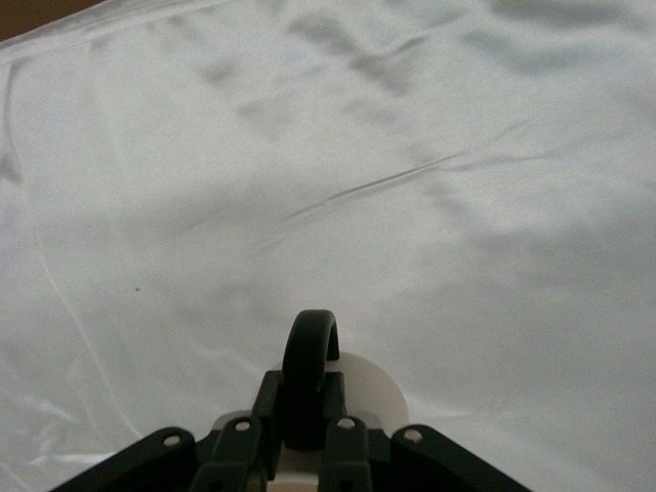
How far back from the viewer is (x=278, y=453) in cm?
13.3

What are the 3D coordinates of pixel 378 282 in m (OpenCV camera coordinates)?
(0.036, 0.026, 0.300)

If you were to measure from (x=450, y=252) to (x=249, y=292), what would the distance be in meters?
0.157

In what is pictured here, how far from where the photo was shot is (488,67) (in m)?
0.255

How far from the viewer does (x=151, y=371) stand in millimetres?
344

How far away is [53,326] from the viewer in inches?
13.61

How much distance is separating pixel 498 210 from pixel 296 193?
14.3cm

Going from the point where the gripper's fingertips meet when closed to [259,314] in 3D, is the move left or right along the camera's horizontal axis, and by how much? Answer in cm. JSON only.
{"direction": "left", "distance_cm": 4.6}

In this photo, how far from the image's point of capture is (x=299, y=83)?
10.68 inches

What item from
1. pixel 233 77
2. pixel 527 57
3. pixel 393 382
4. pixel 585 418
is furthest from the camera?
pixel 585 418

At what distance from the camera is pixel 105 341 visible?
343 millimetres

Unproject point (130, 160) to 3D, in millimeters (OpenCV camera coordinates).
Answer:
(-152, -66, 299)

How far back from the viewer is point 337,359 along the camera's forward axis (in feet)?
0.648

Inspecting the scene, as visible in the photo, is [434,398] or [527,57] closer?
[527,57]

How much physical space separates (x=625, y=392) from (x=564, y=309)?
83mm

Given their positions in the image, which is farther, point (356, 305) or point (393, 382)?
point (356, 305)

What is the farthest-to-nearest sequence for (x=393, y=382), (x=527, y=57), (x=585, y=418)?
(x=585, y=418)
(x=527, y=57)
(x=393, y=382)

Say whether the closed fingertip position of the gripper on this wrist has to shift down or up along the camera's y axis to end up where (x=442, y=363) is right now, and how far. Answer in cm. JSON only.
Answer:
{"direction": "down", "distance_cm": 3.1}

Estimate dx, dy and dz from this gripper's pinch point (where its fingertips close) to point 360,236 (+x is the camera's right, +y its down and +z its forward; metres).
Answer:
(0.033, -0.068, 0.129)

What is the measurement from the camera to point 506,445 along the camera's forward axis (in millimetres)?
319

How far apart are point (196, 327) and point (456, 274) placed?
212 mm

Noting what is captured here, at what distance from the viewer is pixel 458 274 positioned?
11.44 inches

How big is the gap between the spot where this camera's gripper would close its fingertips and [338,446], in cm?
6.0

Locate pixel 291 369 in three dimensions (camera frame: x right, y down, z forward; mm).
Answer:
(-13, 42, 137)

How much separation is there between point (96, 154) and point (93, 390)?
21.2cm

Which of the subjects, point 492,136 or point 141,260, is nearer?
point 492,136

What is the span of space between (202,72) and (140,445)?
24.9cm
